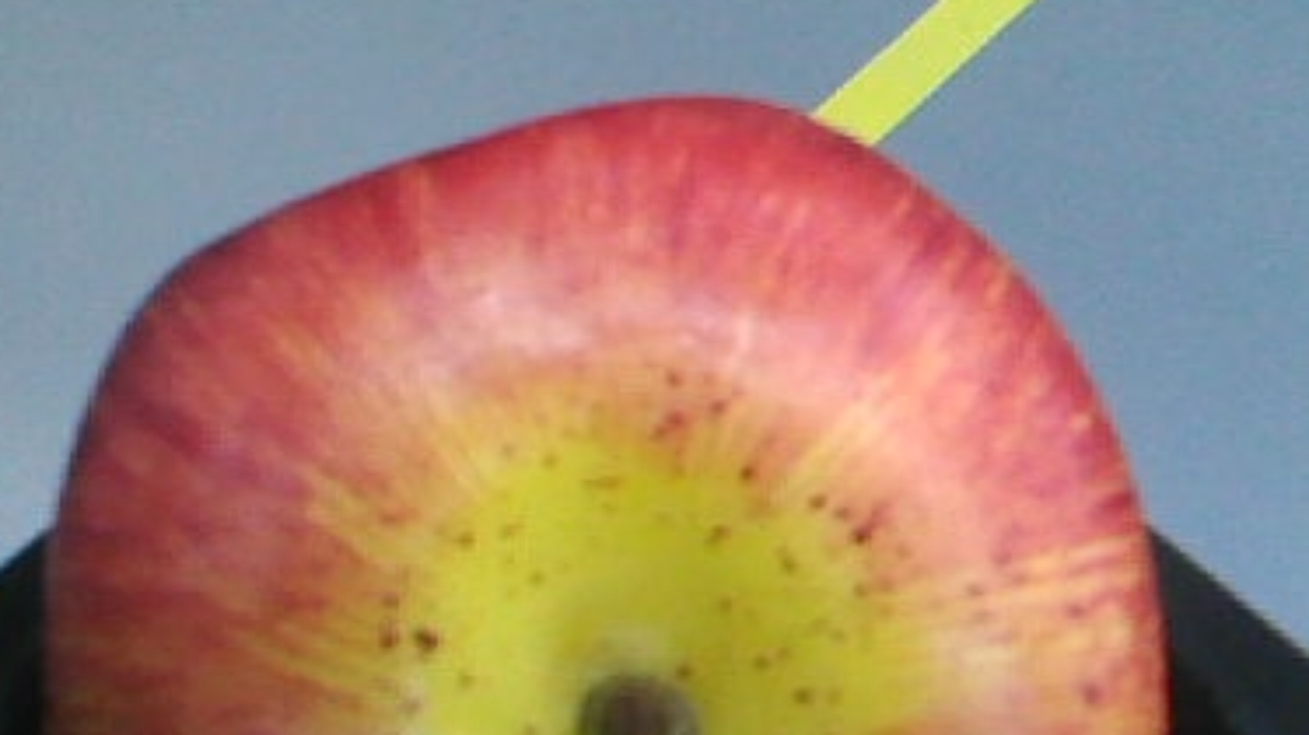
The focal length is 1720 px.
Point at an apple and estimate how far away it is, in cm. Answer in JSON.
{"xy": [607, 631], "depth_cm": 9.3}
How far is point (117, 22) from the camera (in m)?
1.502
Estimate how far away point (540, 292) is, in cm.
9.8
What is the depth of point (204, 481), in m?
0.094
